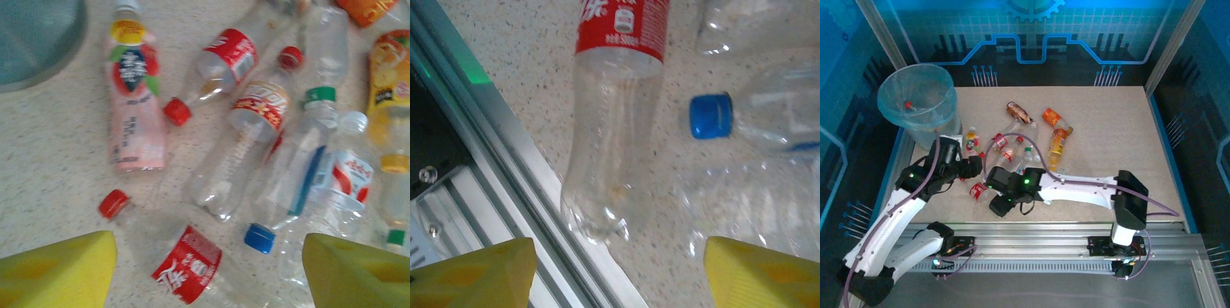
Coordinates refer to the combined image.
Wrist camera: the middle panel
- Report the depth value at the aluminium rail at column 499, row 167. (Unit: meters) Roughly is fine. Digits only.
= 0.22
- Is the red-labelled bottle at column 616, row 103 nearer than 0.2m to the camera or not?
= Yes.
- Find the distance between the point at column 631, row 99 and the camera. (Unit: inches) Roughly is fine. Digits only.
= 7
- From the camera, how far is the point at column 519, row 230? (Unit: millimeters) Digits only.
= 214
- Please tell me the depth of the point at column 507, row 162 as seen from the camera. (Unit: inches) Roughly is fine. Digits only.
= 9
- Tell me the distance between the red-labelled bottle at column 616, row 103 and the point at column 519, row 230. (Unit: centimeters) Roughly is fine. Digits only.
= 14
